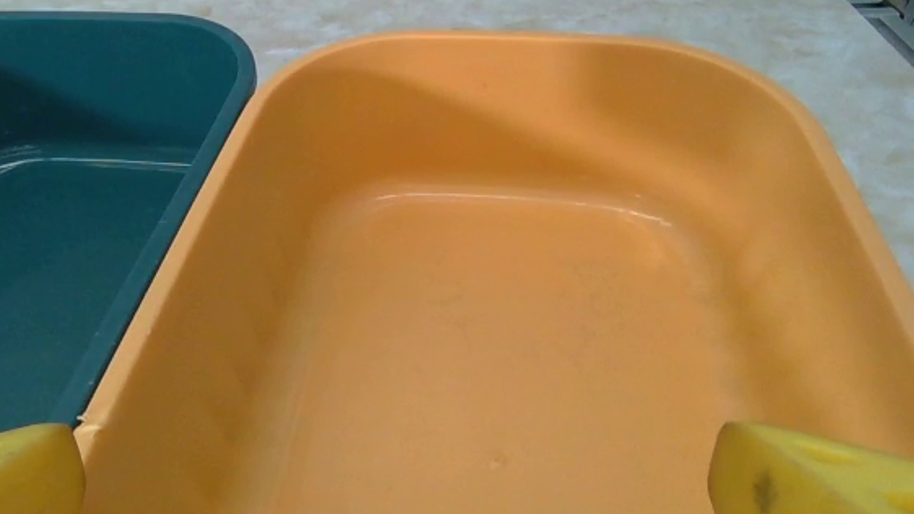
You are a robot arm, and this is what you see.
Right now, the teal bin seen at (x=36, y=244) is 20.6 centimetres from the gripper tips.
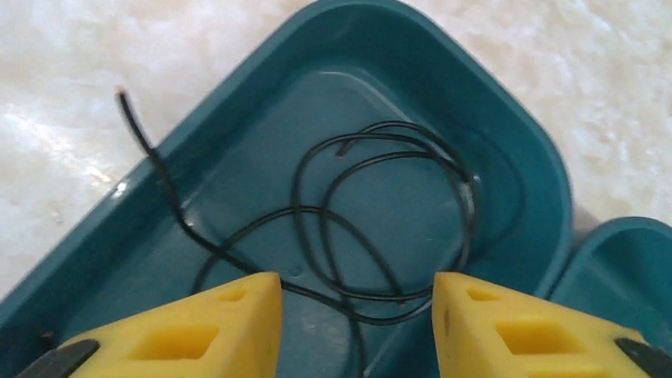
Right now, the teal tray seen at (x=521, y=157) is 15.2 centimetres from the gripper tips.
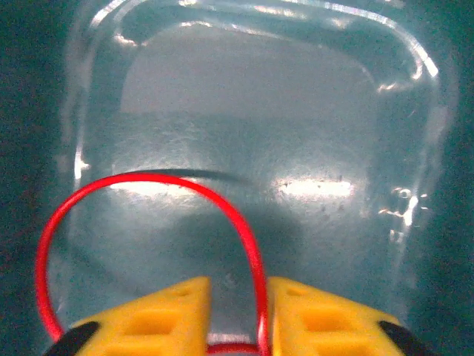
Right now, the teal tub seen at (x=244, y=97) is 6.6 centimetres from the gripper tips.
